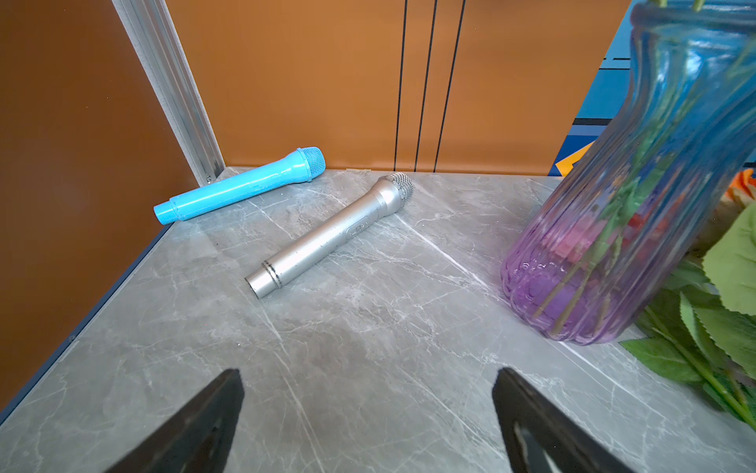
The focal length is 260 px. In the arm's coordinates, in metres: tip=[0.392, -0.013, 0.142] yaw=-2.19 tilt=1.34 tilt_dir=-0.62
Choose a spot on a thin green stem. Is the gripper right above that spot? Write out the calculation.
Thin green stem: at (660, 327)
Spot straight below the gripper: (366, 467)
Gap right in the image ≈ 0.252 m
Gap up in the image ≈ 0.085 m
Image right, in the arm's axes = (cos(yaw), sin(yaw)) = (cos(-2.19), sin(-2.19)) = (-0.580, -0.814)
Image up, in the arm's axes = (-sin(yaw), cos(yaw)) = (0.814, -0.580)
Move = gap right * image right + gap up * image up = 0.252 * (-0.580, -0.814) + 0.085 * (0.814, -0.580) = (-0.077, -0.254) m
Goal = tip + move = (0.392, -0.013) + (-0.077, -0.254) = (0.315, -0.267) m
Length of the move = sqrt((-0.077)^2 + (-0.254)^2) = 0.265 m
Lined up (within 0.02 m)? 0.265 >= 0.02, so no
